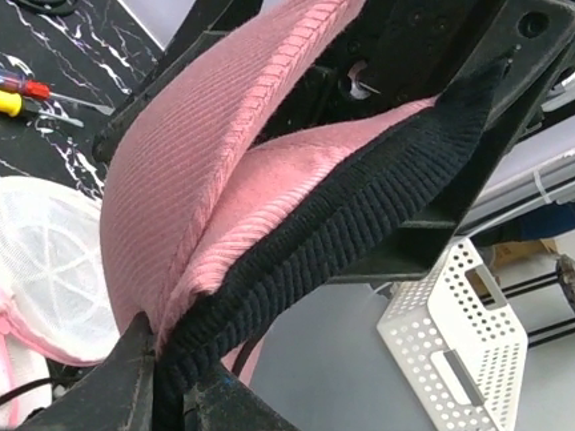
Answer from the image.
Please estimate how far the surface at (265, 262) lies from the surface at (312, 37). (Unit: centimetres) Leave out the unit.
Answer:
5.4
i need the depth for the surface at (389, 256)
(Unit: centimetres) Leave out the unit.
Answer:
22.2
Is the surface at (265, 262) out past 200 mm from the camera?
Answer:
No.
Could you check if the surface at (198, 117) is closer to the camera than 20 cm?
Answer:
Yes.
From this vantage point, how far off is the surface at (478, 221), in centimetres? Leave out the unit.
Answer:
80.6
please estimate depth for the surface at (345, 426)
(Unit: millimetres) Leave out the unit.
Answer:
645
